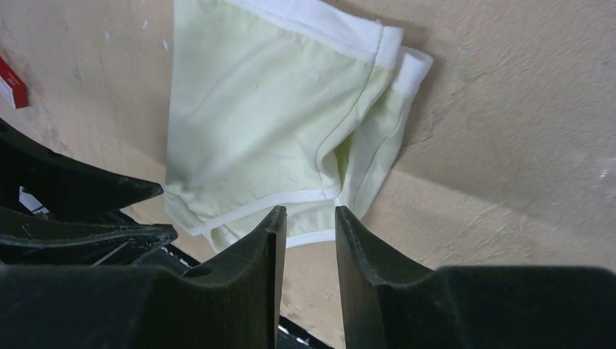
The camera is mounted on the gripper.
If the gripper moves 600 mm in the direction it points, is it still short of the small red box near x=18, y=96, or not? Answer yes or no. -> No
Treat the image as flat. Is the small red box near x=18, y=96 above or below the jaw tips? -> Above
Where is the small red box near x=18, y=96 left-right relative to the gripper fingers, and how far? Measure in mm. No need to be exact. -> 361 mm to the left
